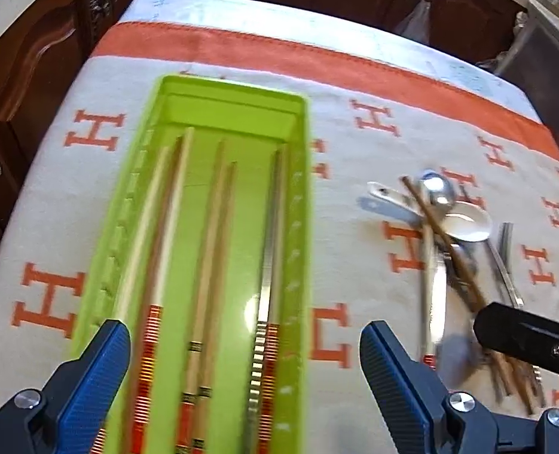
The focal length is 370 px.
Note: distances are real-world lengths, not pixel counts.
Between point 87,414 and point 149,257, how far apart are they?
158 mm

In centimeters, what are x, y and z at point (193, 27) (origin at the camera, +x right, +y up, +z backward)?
(-9.5, 23.4, -37.6)

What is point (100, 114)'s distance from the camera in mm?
281

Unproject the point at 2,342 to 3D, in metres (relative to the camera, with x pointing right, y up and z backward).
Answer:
(-0.172, -0.074, -0.174)

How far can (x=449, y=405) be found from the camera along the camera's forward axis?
0.246ft

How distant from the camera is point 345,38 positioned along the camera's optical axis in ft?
1.466

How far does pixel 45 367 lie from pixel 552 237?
1.640 feet

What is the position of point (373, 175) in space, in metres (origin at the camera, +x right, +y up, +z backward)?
(0.083, 0.045, -0.315)

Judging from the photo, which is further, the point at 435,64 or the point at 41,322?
the point at 435,64

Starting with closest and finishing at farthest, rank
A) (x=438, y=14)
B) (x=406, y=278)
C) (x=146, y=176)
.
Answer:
(x=146, y=176)
(x=406, y=278)
(x=438, y=14)

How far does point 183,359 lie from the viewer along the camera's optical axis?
0.660ft

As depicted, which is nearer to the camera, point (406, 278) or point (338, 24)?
point (406, 278)

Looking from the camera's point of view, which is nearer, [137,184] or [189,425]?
[189,425]

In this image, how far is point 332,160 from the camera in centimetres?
31.1

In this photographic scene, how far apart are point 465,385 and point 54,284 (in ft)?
0.986

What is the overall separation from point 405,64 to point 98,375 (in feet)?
1.641

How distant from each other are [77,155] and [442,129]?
373mm

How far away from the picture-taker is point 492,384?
0.784ft

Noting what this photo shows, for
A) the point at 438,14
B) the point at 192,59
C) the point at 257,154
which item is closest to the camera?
the point at 257,154

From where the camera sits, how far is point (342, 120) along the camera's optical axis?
34.4 cm

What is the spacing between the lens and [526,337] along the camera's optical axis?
0.115 m

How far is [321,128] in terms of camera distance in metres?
0.329

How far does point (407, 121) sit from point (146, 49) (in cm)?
28.9
